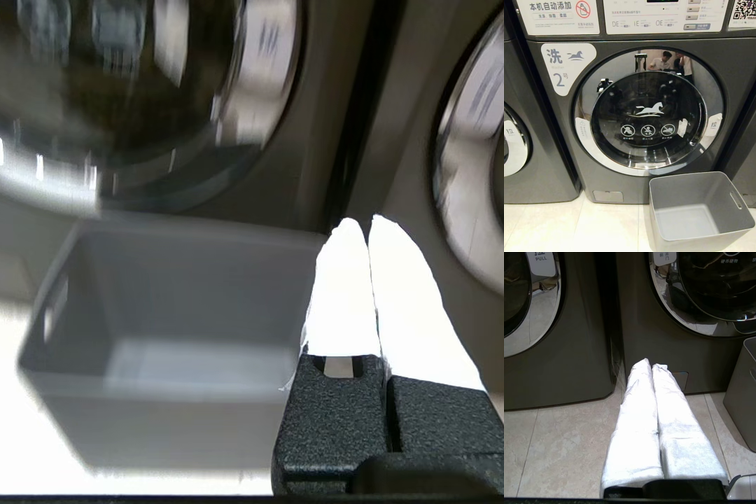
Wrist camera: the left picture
From the lens, the spot at (x=49, y=43) is about 54.9 centimetres away.
Of the laundry basket located at (x=158, y=336) and the spot at (x=3, y=472), the one nearer the lens is the spot at (x=3, y=472).
The estimated depth of the spot at (x=42, y=119) from the camera is 62.6 centimetres.
The direct distance between the laundry basket located at (x=158, y=336) and the spot at (x=43, y=202) works out to 30.9 centimetres.
Looking through the camera, the spot at (x=235, y=282) is about 76.5 centimetres away.
Between the spot at (x=241, y=477) and the spot at (x=3, y=472), the distance is 34.5 centimetres.
